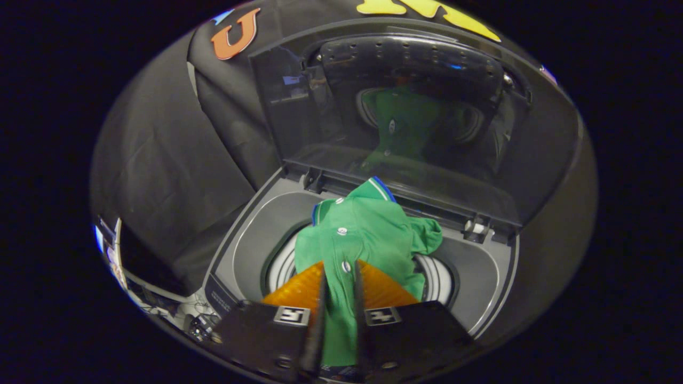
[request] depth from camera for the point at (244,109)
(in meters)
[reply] 0.55 meters
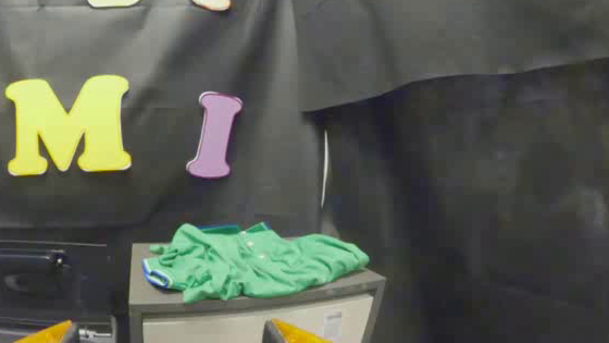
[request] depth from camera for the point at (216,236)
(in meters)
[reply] 0.56 meters
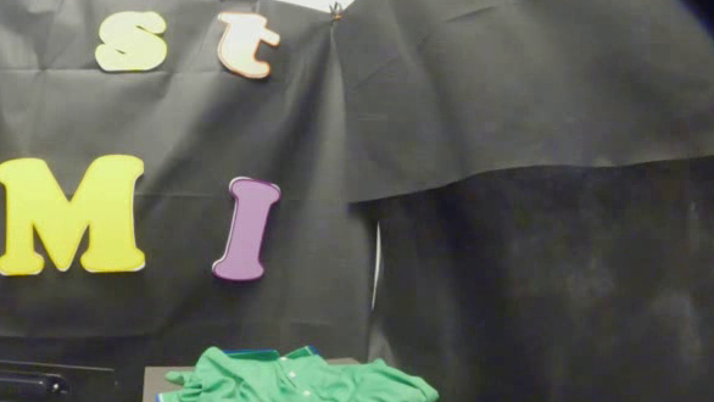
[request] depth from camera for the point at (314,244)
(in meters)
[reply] 1.02 meters
